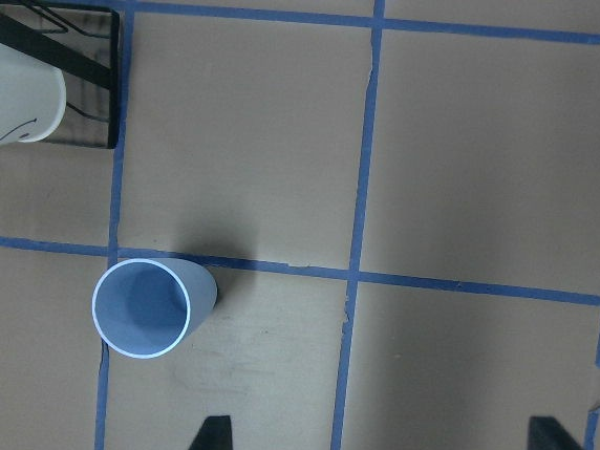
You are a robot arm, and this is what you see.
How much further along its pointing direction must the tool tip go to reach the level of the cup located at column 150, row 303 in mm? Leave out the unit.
292

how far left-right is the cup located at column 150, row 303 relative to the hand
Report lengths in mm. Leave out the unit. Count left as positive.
+188

